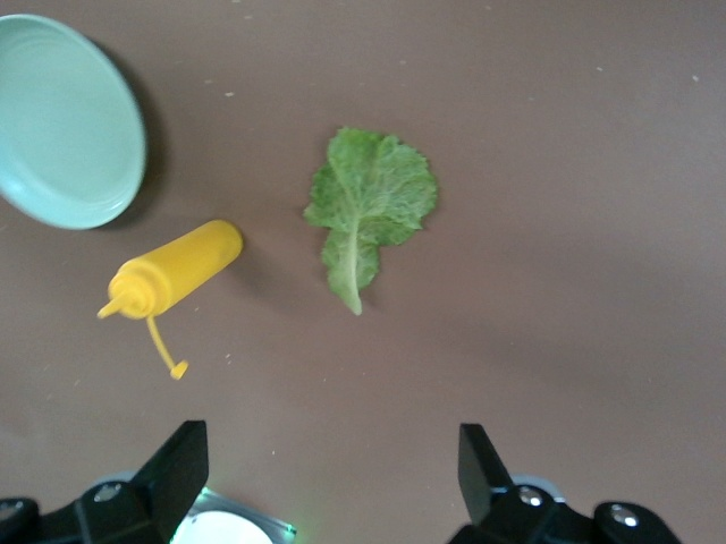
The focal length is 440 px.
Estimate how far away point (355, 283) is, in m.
0.421
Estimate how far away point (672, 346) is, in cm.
42.3
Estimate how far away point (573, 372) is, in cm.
45.2
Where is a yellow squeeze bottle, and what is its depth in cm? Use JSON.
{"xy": [154, 280], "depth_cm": 34.0}
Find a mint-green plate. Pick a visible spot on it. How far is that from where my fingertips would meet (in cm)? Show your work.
Where the fingertips would meet: pixel (337, 433), depth ≈ 16.4 cm
Mint-green plate: pixel (72, 124), depth ≈ 44.4 cm
Ahead = object depth - fingertip depth = 44.4 - 16.4 = 28.0 cm
Right of the fingertips ≈ -28.9 cm
Down from the fingertips ≈ -21.3 cm
Straight-line distance = √(ahead² + right² + down²) = √(28.0² + (-28.9)² + (-21.3)²) = 45.5 cm
